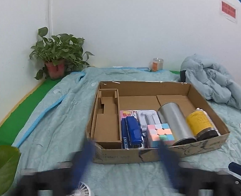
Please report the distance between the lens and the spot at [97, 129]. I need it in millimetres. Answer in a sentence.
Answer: The distance from the camera to the spot at [97, 129] is 413 mm.
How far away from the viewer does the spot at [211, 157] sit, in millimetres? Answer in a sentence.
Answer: The z-distance from the camera to the spot at [211, 157] is 346 mm.
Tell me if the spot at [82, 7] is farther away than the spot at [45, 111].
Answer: yes
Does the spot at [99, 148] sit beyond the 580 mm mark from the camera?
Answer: no
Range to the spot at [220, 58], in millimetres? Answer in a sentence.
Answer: The distance between the lens and the spot at [220, 58] is 1137 mm.
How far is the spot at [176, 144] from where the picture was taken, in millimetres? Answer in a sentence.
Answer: The distance between the lens and the spot at [176, 144] is 331 mm.
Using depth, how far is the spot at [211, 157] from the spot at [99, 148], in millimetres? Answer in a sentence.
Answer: The direct distance between the spot at [211, 157] and the spot at [99, 148] works out to 396 mm.
